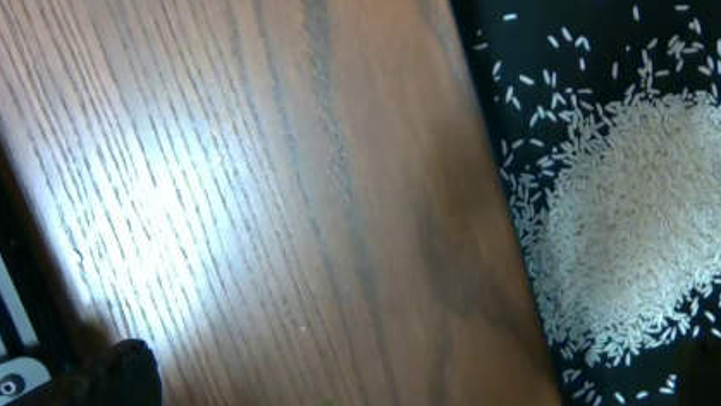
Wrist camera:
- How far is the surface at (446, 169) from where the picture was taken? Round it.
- 0.25 m
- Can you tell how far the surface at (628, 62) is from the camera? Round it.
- 0.24 m
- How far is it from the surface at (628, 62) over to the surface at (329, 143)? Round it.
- 0.14 m
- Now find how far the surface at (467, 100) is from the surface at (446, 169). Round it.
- 0.03 m
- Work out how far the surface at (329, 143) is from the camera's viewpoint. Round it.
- 0.25 m
